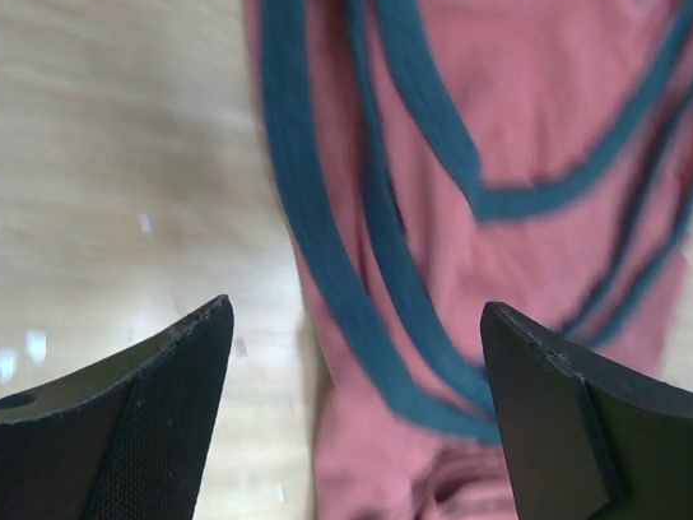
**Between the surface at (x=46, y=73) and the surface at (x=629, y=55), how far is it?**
about 23.4 cm

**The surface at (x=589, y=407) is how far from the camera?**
about 7.9 cm

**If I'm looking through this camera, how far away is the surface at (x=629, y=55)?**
about 22.3 cm

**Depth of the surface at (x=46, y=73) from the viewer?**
about 14.0 cm

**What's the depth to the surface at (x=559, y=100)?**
about 21.4 cm

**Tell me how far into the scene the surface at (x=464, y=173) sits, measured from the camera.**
about 20.6 cm

